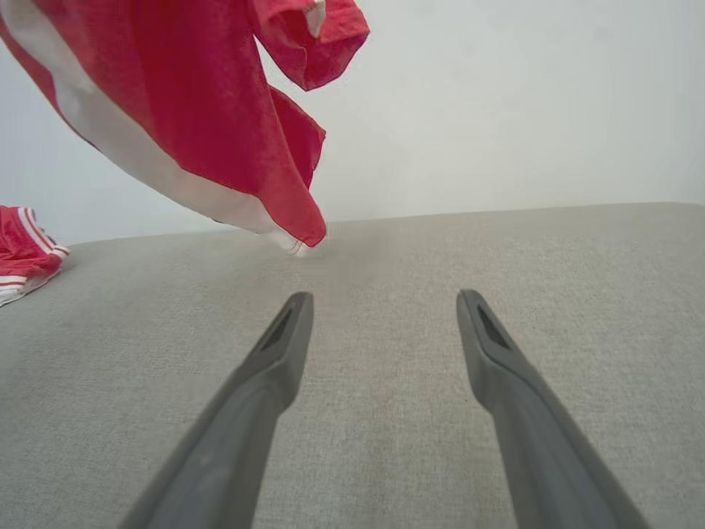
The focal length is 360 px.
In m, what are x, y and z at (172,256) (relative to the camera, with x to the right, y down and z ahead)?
(-0.219, -0.009, 0.468)

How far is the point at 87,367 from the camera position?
0.298 metres

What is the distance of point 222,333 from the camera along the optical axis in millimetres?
304

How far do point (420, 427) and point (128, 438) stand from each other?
7.37 inches

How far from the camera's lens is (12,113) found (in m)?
0.767

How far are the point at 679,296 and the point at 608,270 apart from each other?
0.056m

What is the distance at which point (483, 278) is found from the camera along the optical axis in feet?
0.992

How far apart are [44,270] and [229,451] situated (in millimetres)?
536

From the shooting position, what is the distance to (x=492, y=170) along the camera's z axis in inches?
23.95

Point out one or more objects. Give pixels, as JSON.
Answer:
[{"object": "garment", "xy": [199, 118]}]

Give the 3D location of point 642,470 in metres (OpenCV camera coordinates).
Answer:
(0.143, 0.102, 0.149)

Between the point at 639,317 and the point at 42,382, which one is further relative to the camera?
the point at 42,382

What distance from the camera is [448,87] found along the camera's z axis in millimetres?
571

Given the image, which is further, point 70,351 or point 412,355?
point 70,351

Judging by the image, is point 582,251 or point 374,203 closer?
point 582,251

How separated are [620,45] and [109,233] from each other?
102.5 cm

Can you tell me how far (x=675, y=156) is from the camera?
52.8 centimetres

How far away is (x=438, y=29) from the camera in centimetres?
54.1
